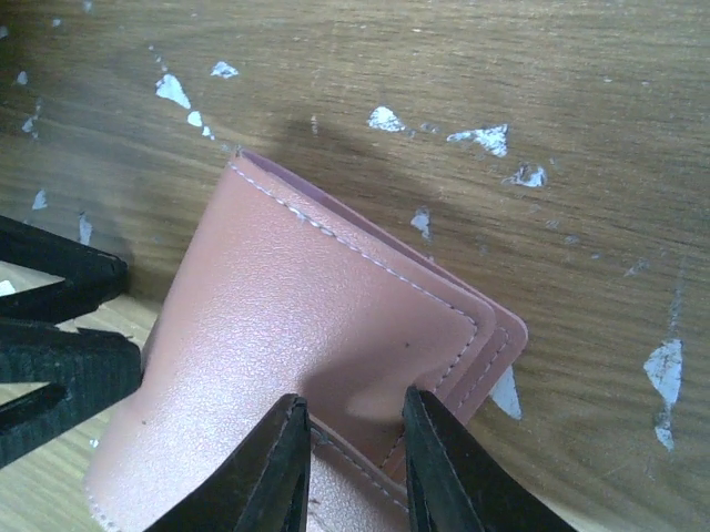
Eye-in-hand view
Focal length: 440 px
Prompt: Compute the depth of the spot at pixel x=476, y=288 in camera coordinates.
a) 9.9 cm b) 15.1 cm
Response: a

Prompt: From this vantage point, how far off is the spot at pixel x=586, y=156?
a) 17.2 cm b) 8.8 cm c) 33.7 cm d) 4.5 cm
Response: b

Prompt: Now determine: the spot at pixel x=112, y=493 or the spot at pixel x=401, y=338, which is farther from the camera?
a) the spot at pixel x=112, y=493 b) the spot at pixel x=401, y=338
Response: a

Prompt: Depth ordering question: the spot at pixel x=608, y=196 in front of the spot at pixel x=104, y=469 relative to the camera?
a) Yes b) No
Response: a

